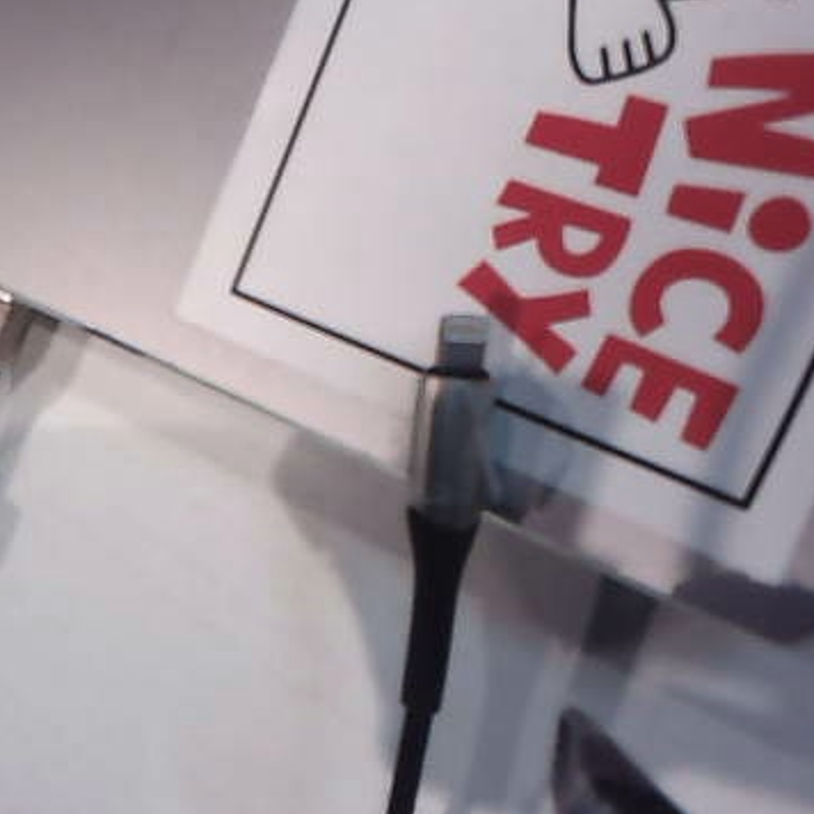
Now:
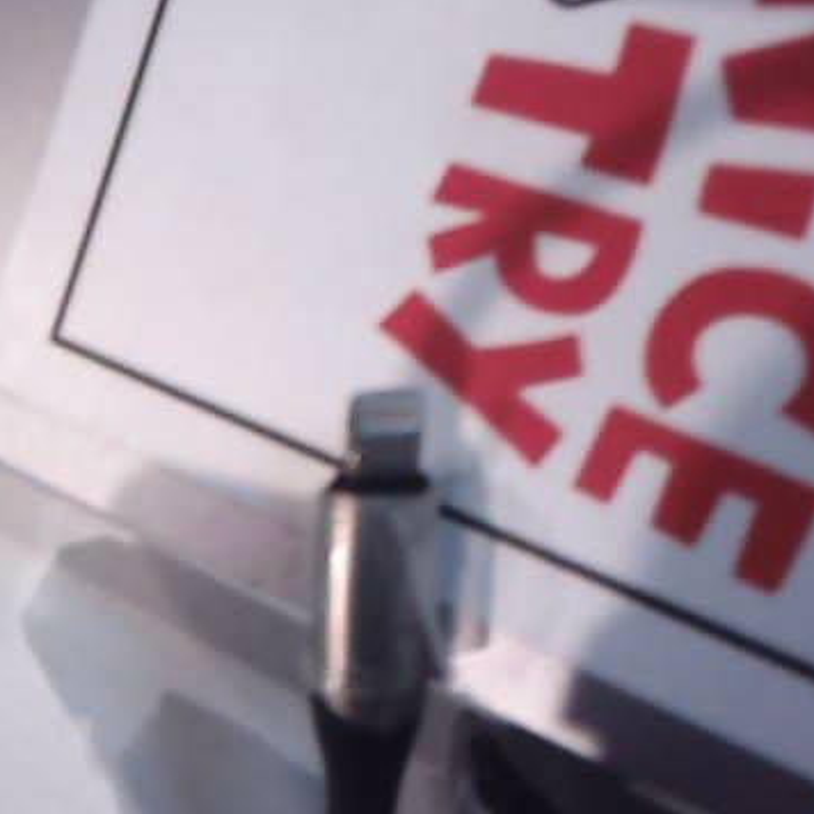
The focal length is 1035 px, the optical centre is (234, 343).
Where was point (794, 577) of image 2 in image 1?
[718, 439]
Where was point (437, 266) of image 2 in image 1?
[498, 246]
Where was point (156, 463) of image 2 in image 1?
[303, 373]
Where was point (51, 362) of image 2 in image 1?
[230, 307]
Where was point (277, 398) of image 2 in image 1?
[389, 331]
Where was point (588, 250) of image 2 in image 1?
[596, 237]
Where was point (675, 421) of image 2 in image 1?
[647, 344]
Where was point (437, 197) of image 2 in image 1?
[500, 202]
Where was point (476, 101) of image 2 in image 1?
[527, 141]
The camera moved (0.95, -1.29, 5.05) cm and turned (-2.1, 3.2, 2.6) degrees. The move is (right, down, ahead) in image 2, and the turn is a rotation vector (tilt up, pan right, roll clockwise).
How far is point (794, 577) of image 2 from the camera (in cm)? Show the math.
In image 1: (718, 439)
Lens distortion: small
Without the rotation = (718, 439) rotated by (2.1, -3.2, -2.6) degrees = (651, 379)
Shift in y = 379 - 577 = -198 px
Pixels from centre = 379 - 343 = 36 px
Depth = (focal length * move down - pixels from centre * move ahead) / shift = (1035 * (-1.29) - 36 * 5.05) / (-198) = (-1335.15 - 181.8) / (-198) = -1516.95 / (-198) = 7.7 cm
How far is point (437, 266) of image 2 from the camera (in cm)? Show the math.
In image 1: (498, 246)
Lens distortion: small
Without the rotation = (498, 246) rotated by (2.1, -3.2, -2.6) degrees = (433, 199)
Shift in y = 199 - 266 = -67 px
Pixels from centre = 199 - 343 = -144 px
Depth = (focal length * move down - pixels from centre * move ahead) / shift = (1035 * (-1.29) - (-144) * 5.05) / (-67) = (-1335.15 - (-727.2)) / (-67) = -607.95 / (-67) = 9.1 cm
